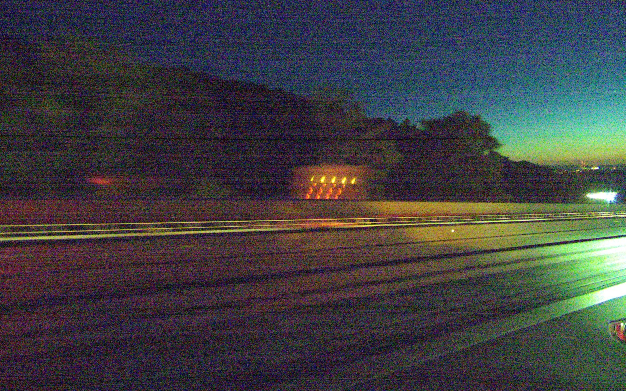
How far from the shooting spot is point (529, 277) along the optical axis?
18.5 ft

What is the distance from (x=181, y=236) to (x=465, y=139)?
185 ft

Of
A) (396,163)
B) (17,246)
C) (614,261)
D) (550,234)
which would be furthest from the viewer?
(396,163)

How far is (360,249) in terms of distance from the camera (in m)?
3.49

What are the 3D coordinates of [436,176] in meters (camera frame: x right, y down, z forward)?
(20.76, -3.51, 55.14)

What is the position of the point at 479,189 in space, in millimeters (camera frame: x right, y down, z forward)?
(27467, -1298, 53748)

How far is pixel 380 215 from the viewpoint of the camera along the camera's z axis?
3749mm

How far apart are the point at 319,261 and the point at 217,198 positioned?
1165 millimetres

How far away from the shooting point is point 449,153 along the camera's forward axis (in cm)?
6490

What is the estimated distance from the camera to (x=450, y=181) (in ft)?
195

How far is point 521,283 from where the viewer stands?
5574 mm

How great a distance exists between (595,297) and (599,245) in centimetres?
251

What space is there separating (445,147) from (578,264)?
165ft

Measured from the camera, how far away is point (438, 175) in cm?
5501

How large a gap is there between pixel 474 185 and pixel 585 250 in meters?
52.5

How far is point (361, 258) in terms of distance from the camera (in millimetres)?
3497

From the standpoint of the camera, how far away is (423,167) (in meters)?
57.5

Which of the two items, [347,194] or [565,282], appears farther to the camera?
[347,194]

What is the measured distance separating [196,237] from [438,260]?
2988 millimetres

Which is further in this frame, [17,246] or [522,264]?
[522,264]

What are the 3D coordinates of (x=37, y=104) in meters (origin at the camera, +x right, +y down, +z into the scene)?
(-20.59, -6.63, 23.74)

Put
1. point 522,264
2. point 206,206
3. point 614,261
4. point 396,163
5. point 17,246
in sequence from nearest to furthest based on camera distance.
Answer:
point 17,246 → point 206,206 → point 522,264 → point 614,261 → point 396,163

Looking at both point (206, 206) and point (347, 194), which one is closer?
point (206, 206)
